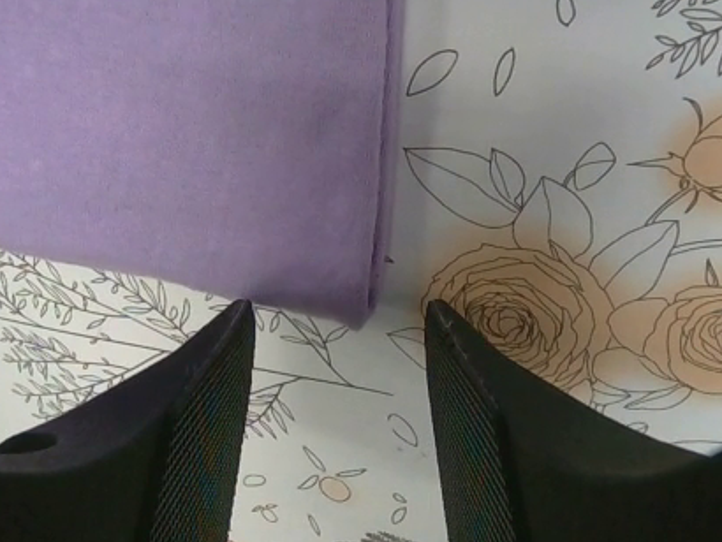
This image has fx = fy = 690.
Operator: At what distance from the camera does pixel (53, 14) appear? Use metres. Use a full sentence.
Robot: Pixel (53, 14) sits 0.141 m from the camera.
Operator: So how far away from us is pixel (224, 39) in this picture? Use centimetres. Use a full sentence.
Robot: The camera is separated from pixel (224, 39) by 13.4 cm.
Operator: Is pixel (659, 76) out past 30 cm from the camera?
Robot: No
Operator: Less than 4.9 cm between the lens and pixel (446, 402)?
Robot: No
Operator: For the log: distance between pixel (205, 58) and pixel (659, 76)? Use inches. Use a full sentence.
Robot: The estimated distance from pixel (659, 76) to pixel (205, 58) is 3.4 in.
